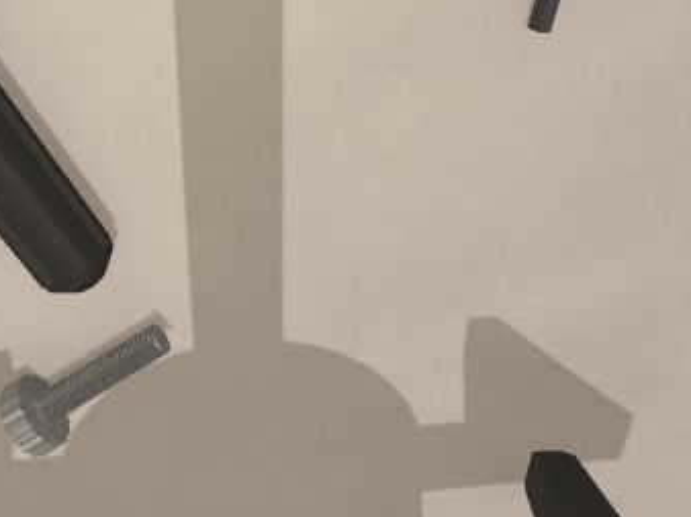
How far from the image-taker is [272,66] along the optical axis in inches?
5.05

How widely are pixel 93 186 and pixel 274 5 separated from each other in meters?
0.042

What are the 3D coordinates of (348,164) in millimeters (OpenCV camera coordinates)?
(1, -16, 141)

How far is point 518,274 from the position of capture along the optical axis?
16.2cm

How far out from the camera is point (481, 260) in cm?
15.9

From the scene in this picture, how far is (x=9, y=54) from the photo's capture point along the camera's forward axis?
0.387ft

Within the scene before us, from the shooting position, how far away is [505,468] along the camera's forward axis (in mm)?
193

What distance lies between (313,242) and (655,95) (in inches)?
2.56

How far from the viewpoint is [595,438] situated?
19.3cm

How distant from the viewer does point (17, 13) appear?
0.115m

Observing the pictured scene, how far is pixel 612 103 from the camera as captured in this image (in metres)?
0.146

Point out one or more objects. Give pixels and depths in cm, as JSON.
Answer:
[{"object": "bolt", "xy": [48, 407], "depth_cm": 14.4}]

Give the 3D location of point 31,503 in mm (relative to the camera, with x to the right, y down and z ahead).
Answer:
(-65, 51, 168)
